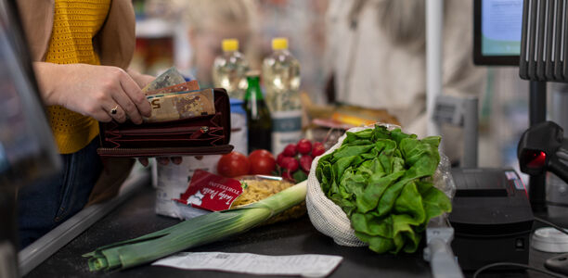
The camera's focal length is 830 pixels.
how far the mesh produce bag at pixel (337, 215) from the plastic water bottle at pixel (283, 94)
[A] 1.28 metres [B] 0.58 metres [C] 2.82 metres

[B]

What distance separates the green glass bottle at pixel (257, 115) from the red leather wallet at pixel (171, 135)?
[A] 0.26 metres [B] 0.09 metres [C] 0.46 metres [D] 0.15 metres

[C]

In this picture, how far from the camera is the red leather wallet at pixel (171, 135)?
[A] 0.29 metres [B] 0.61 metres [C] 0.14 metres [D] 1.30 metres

[D]

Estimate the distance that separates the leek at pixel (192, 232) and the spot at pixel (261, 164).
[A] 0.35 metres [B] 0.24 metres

[A]

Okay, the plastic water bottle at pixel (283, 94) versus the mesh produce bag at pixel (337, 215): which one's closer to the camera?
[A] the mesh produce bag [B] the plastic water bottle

[A]

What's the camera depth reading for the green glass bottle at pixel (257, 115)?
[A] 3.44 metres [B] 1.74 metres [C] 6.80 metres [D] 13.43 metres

[B]

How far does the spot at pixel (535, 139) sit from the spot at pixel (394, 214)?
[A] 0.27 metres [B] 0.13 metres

[A]

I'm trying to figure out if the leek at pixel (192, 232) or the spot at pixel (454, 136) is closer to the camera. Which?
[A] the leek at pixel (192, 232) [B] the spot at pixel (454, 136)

[A]

